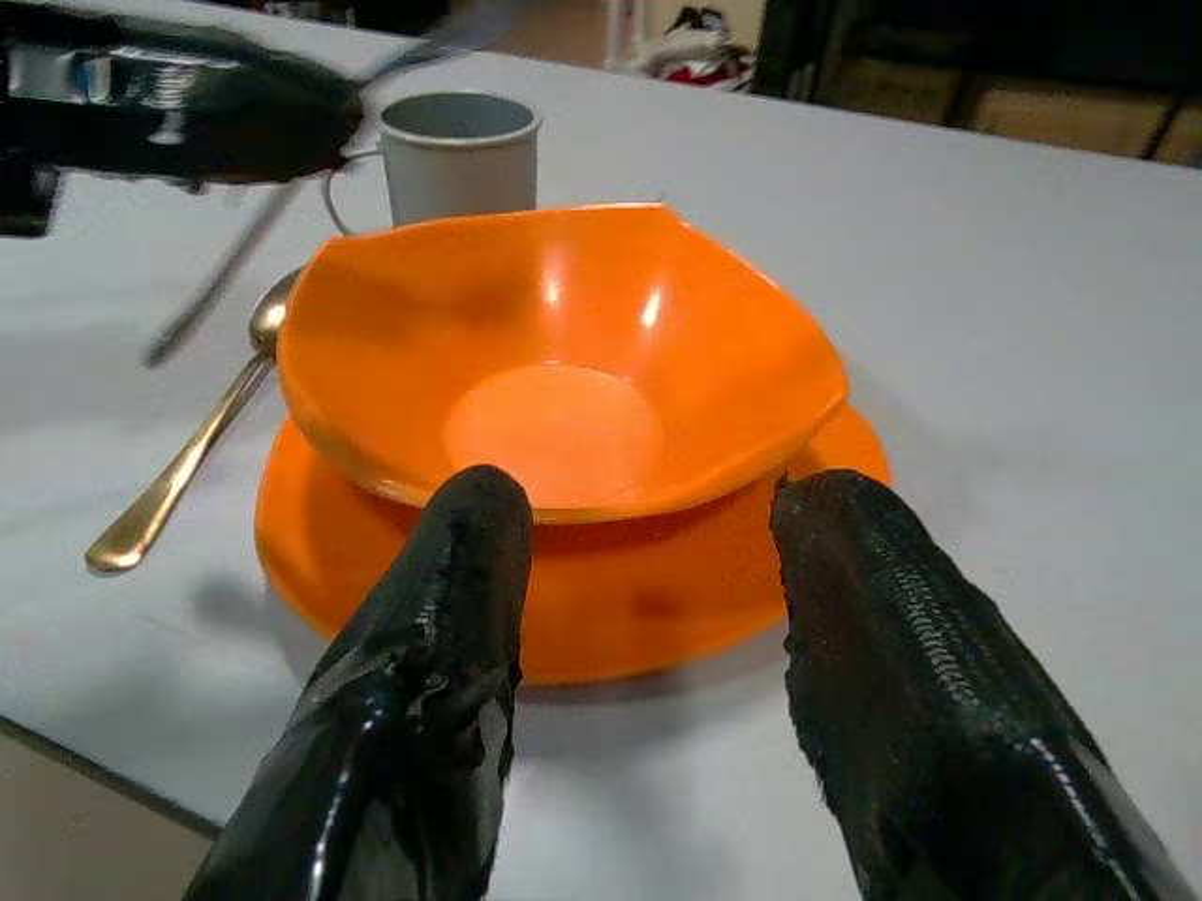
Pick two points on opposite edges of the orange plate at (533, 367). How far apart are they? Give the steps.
Actual size ≈ 18.8 cm
Endpoints: (282, 383), (833, 349)
Apparent size = √((833 - 282)² + (383 - 349)²) = 552 px
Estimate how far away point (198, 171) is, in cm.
15.7
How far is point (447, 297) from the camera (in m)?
0.324
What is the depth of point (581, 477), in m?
0.288
